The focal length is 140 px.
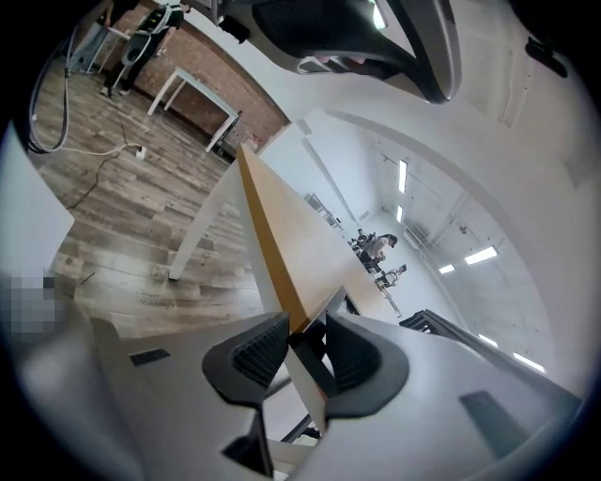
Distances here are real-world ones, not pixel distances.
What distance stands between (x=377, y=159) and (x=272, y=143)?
3481 mm

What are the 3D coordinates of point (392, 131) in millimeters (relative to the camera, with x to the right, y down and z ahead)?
(1252, -1556, 1524)

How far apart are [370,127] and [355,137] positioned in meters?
1.84

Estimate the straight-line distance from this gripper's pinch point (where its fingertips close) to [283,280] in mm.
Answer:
51

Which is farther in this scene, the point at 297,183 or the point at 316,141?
the point at 297,183

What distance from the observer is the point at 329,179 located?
4.40 m

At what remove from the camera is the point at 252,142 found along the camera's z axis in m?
2.34

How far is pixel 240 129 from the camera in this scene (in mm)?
2318

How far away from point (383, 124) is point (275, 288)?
8.356ft

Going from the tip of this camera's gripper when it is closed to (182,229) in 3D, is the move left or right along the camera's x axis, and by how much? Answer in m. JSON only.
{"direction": "left", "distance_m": 0.917}

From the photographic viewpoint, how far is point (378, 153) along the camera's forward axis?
374.6 cm

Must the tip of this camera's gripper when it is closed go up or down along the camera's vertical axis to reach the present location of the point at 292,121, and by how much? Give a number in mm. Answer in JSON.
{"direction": "up", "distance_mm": 2673}

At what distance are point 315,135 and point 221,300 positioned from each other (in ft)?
12.45

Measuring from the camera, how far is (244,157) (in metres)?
0.32

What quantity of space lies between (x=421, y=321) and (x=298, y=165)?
399.5 cm

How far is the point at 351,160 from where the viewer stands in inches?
155.35

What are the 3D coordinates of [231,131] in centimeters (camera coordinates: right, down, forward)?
(-146.1, -221.5, 226.6)

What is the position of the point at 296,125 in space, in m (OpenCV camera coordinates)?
(-0.168, -2.585, 2.641)

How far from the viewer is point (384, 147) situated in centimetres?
328.1

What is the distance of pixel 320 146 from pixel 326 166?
2.297 feet

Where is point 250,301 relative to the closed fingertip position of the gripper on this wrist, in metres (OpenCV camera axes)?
(-0.384, 0.382, 0.850)

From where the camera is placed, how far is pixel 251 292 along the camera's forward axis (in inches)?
39.84

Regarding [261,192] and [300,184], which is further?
[300,184]

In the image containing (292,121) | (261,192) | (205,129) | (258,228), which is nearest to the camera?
(258,228)

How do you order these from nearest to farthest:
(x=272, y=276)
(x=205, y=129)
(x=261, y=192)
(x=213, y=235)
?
(x=272, y=276)
(x=261, y=192)
(x=213, y=235)
(x=205, y=129)

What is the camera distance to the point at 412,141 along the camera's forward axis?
4.362ft

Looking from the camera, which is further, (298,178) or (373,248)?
(298,178)
